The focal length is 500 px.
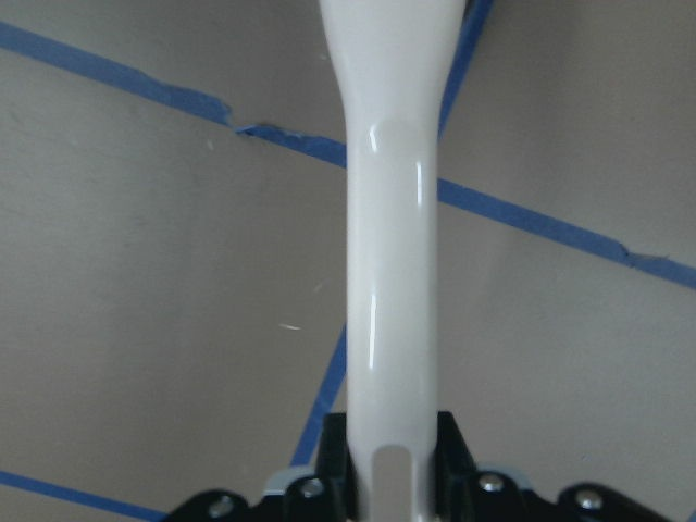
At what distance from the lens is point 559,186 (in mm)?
224

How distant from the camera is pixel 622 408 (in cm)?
26.7

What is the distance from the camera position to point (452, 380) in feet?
0.86

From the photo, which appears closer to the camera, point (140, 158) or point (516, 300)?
point (140, 158)

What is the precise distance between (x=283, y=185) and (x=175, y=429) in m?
0.15

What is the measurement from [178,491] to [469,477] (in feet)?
0.76

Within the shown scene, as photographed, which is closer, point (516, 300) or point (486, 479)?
point (486, 479)

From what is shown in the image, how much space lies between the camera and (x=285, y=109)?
0.21 metres

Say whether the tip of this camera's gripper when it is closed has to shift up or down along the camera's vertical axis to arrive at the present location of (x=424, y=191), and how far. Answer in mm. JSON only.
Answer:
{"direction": "up", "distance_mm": 77}

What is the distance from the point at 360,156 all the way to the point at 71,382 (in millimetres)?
220

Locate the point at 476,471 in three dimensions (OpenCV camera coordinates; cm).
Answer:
(2.9, 5.1, 12.1)

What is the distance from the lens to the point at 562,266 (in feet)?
0.78

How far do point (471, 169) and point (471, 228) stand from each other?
0.091ft

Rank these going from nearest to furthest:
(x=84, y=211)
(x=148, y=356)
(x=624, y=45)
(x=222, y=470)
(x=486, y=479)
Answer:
(x=486, y=479)
(x=624, y=45)
(x=84, y=211)
(x=148, y=356)
(x=222, y=470)

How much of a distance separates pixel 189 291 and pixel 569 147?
186mm

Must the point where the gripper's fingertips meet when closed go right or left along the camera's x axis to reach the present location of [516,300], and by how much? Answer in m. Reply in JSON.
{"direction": "right", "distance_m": 0.068}

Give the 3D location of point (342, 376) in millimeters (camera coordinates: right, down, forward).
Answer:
(-6, 62, 262)

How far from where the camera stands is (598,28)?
19.9 cm

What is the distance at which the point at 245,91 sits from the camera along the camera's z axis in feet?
0.69

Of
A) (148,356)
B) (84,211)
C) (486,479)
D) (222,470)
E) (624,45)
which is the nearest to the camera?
(486,479)

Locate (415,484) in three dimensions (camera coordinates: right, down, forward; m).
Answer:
(0.016, 0.059, 0.130)

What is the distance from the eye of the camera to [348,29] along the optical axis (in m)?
0.13

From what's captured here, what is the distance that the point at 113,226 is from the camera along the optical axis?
23.2cm

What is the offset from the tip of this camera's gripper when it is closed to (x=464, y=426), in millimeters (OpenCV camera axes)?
(49, 32, 113)

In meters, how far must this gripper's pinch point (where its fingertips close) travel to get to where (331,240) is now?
0.10
